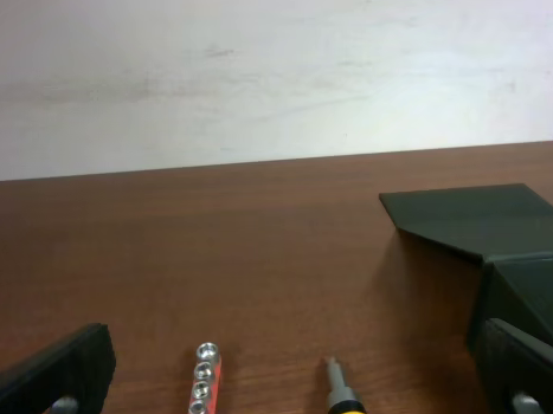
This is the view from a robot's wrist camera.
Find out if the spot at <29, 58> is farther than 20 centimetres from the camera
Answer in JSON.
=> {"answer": true}
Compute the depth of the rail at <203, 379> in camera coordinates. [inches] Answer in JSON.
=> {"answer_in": 10.1}
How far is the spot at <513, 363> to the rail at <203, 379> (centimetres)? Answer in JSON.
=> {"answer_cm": 22.0}
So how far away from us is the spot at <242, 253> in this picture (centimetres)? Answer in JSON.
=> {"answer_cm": 41.7}
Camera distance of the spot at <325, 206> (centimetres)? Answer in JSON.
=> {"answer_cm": 49.5}
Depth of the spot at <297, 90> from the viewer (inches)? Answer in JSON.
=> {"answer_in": 23.1}
